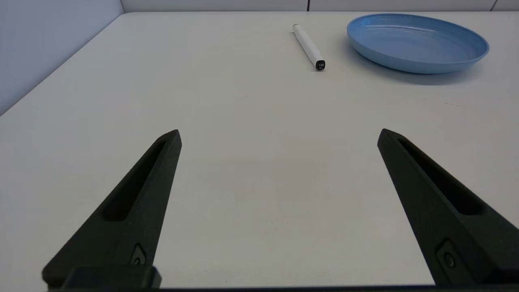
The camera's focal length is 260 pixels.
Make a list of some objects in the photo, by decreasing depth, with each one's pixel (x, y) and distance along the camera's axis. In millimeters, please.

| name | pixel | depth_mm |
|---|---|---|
| blue plate | [405, 42] | 434 |
| white marker | [313, 53] | 385 |

